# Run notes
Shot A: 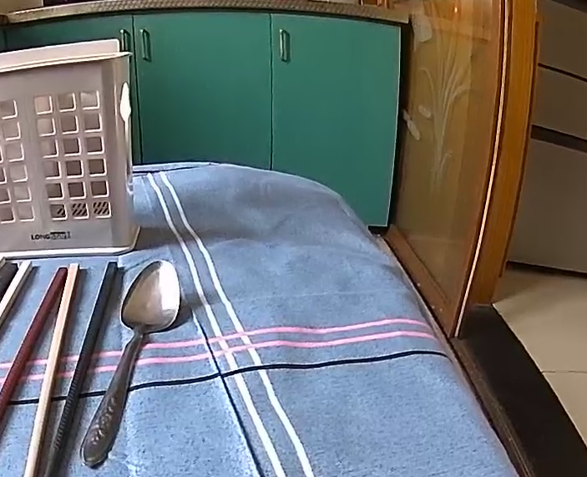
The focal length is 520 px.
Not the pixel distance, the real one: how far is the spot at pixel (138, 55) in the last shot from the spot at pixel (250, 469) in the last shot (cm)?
Around 152.5 cm.
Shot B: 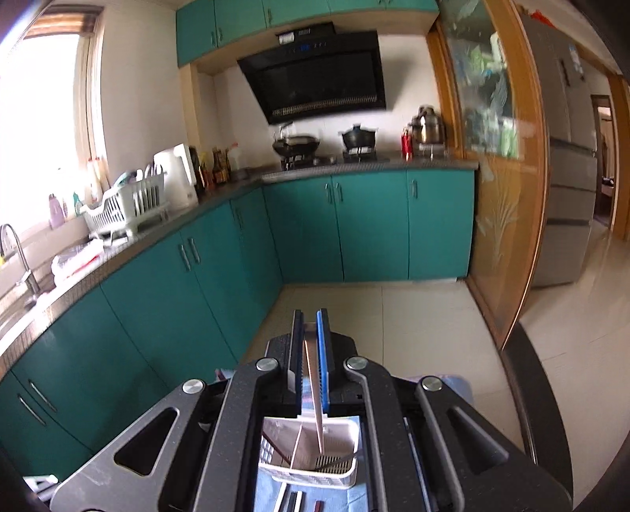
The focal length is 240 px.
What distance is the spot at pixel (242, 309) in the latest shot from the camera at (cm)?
It's 114.3 cm away.
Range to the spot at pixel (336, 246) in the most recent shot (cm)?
It's roughly 147.5 cm from the lens.
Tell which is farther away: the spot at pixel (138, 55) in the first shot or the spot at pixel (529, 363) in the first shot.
The spot at pixel (138, 55) in the first shot.
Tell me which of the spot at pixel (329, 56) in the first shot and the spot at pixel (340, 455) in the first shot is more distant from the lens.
Probably the spot at pixel (329, 56) in the first shot.
